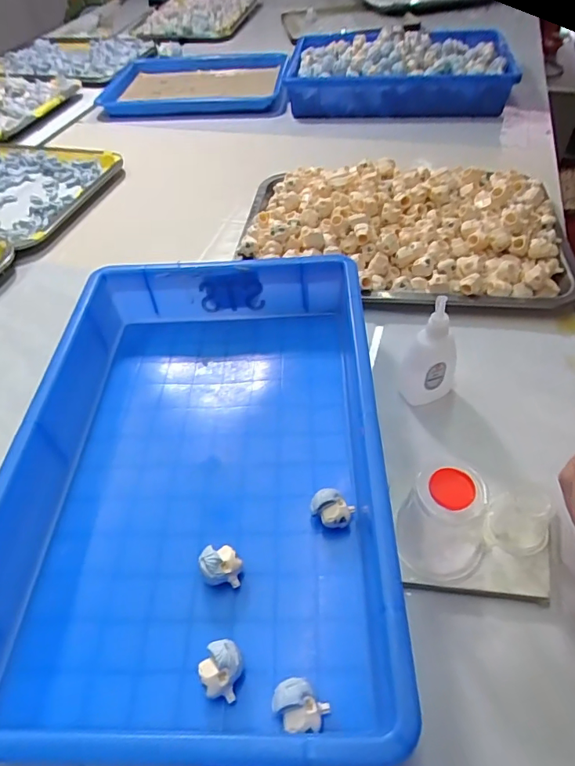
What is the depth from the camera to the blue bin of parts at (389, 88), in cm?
85.5
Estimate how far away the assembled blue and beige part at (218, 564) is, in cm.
30.8
